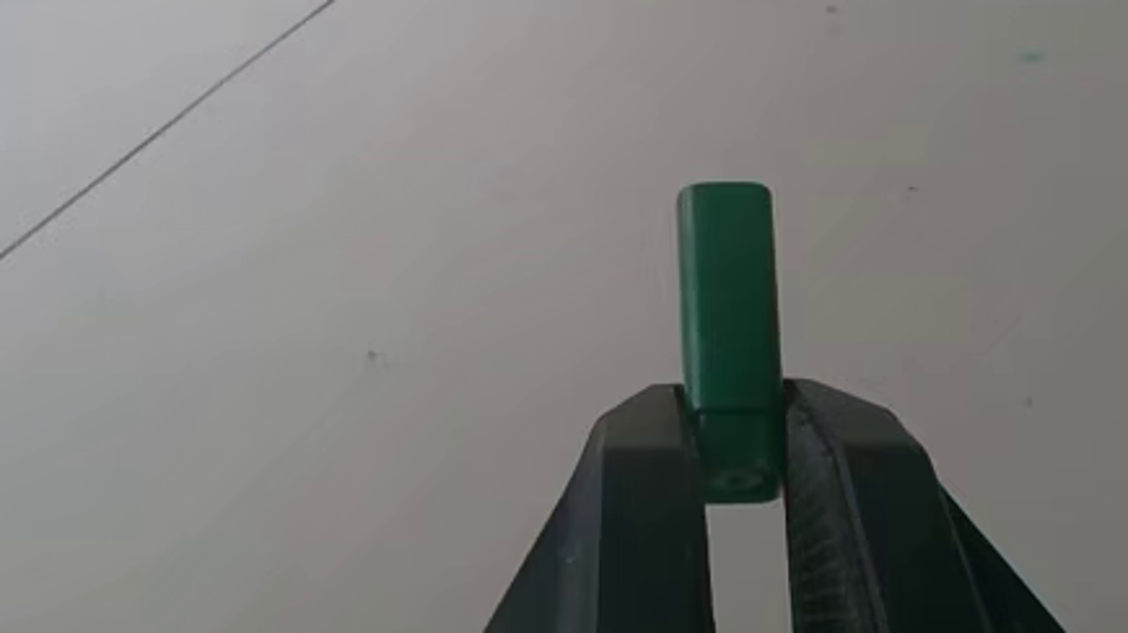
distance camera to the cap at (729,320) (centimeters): 10.0
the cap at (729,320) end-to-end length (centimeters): 3.2
